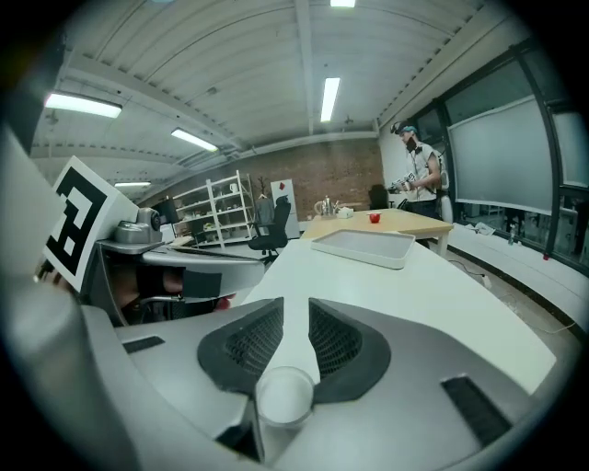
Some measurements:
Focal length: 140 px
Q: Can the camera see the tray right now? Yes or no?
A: yes
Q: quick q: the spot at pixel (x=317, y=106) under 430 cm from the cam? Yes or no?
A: yes
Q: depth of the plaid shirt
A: not found
